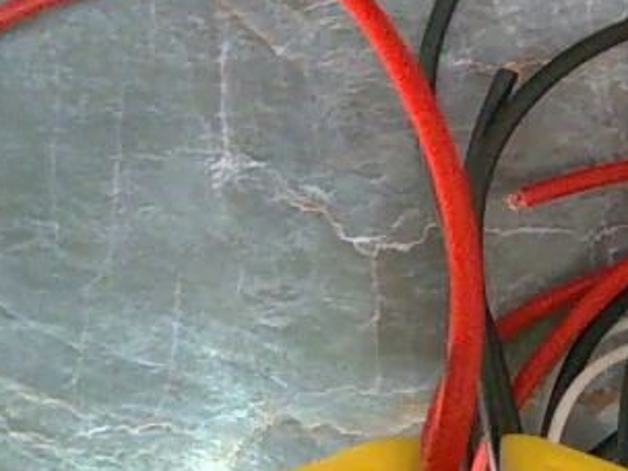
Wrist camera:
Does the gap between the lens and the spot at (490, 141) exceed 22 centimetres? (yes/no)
No

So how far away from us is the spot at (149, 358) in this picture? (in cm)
About 13.9 centimetres.

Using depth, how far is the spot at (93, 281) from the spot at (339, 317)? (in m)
Close to 0.040 metres.

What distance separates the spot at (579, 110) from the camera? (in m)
It's about 0.122 metres away.

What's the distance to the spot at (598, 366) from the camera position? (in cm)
It's 12.1 centimetres away.

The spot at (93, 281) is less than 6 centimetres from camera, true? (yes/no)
No

